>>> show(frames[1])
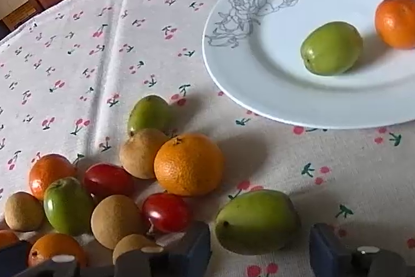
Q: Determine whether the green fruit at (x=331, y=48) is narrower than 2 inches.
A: Yep.
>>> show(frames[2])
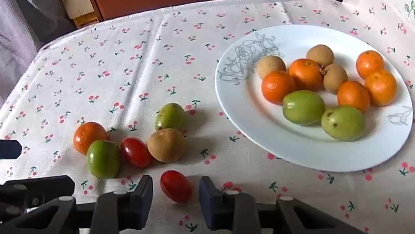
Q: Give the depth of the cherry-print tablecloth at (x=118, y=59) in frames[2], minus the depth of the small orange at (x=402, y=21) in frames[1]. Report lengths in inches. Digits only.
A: 4.9
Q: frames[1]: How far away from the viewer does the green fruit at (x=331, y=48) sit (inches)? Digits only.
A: 8.1
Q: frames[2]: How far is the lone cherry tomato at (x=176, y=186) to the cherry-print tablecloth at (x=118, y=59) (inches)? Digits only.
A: 8.7
